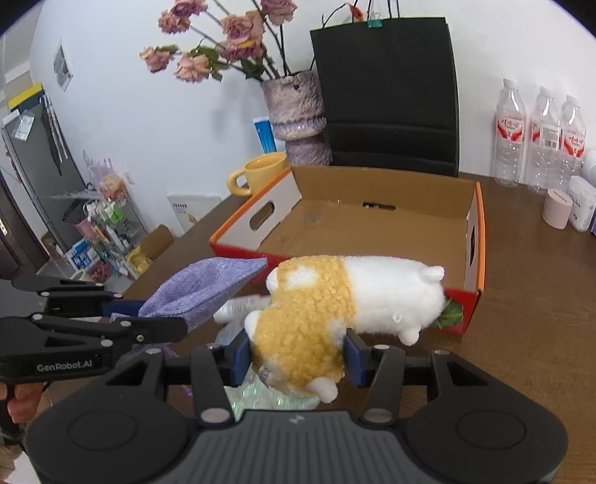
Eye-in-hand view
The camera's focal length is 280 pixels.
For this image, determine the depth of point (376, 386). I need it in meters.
0.069
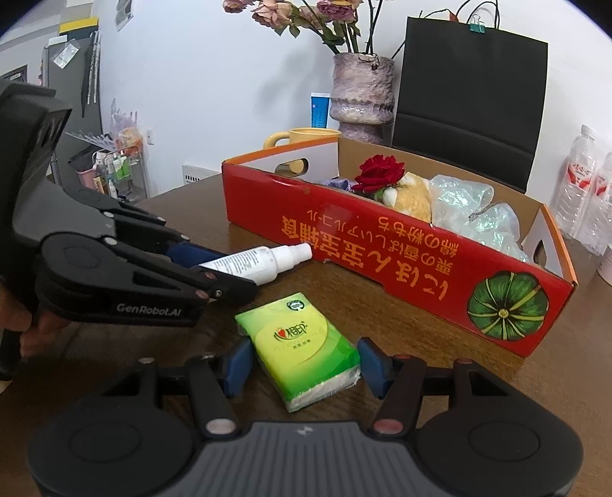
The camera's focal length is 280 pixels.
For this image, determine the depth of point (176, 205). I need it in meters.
0.359
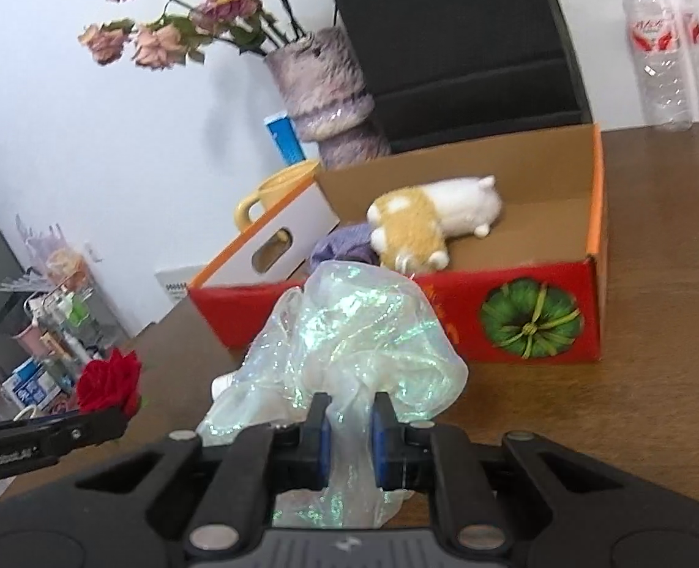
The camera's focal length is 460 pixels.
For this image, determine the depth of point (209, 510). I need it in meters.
0.060
